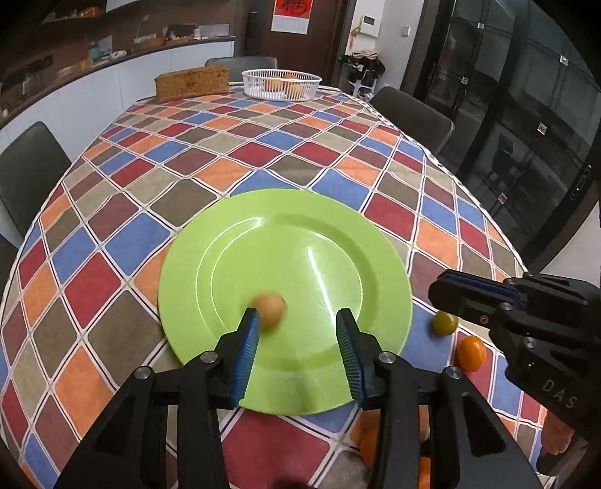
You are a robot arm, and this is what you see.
Question: Pixel (444,130) is it farther from camera than pixel (283,399)?
a: No
b: Yes
Answer: b

Question: Estimate how far from the lens pixel (373,166) is.
a: 661 millimetres
b: 375 millimetres
Answer: b

Question: What's the distance to pixel (106,315) from the camera position?
a: 23 millimetres
b: 43 millimetres
c: 82 millimetres
d: 156 millimetres
Answer: d

Question: How far away from the viewer does pixel (320,395) sit?
a: 64 millimetres
b: 30 millimetres
c: 135 millimetres
Answer: c

Question: Say the depth of pixel (390,356).
a: 147 millimetres
b: 78 millimetres
c: 22 millimetres
d: 41 millimetres
Answer: b

Question: depth from camera for pixel (221,312)
a: 175 millimetres
b: 360 millimetres
Answer: a

